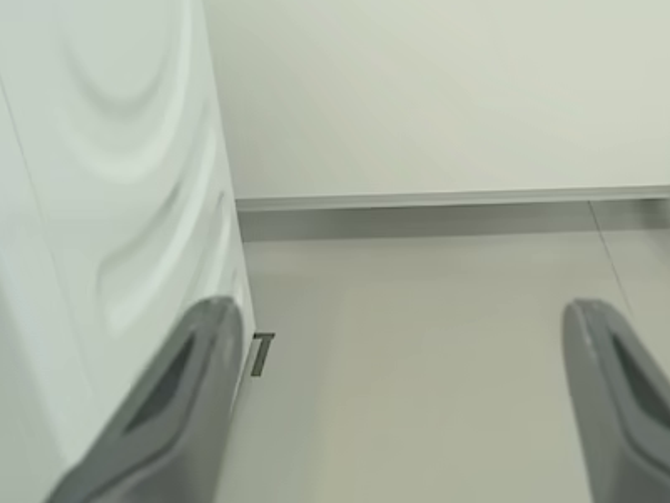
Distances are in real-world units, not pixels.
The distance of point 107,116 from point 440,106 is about 22.3 in.
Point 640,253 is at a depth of 42.2 in.
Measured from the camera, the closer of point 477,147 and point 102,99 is point 102,99.
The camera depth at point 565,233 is 44.9 in.
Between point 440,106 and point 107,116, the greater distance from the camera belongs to point 440,106.
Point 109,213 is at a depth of 21.0 in.
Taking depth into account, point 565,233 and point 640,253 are 4.4 in apart.
